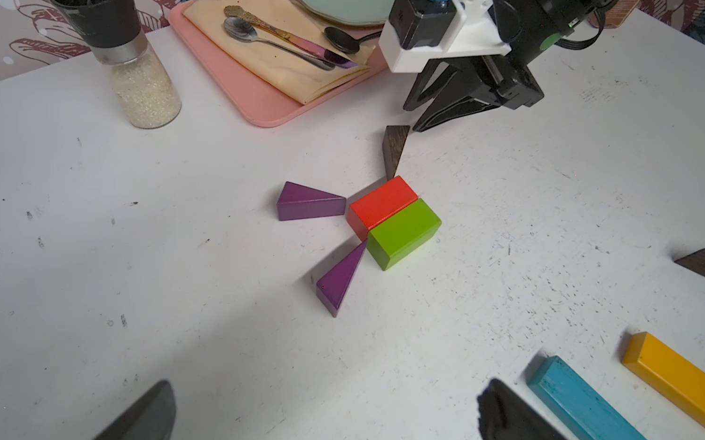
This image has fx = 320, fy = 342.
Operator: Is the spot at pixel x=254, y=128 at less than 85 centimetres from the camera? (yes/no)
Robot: yes
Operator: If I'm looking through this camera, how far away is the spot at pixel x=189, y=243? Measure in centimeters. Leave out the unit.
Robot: 28.5
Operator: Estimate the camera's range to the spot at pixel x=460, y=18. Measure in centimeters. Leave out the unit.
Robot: 20.6
